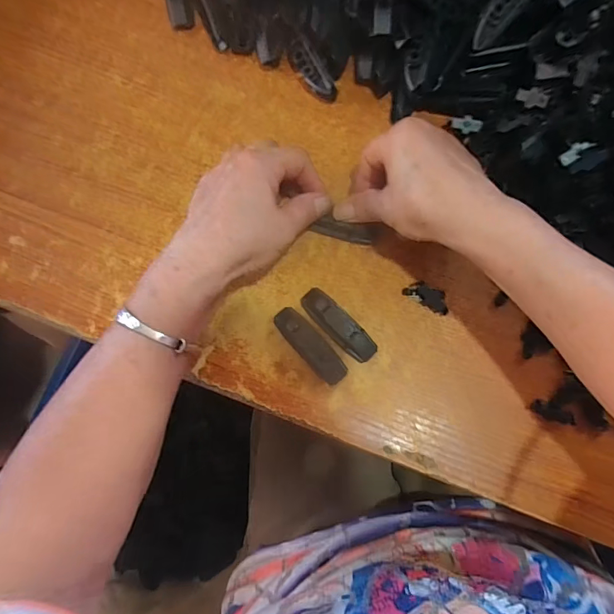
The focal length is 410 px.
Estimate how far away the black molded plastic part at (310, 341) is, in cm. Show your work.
Opposite edges: (280, 311), (342, 380)
Real size ≈ 7.4 cm
Apparent size = √((342 − 280)² + (380 − 311)²) = 93 px
Distance from the camera = focal length × real size / apparent size = 410 × 7.4 / 93 = 32.6 cm
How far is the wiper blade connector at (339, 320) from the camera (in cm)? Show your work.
Opposite edges: (306, 292), (371, 358)
Real size ≈ 7.4 cm
Apparent size = √((371 − 306)² + (358 − 292)²) = 93 px
Distance from the camera = focal length × real size / apparent size = 410 × 7.4 / 93 = 32.6 cm
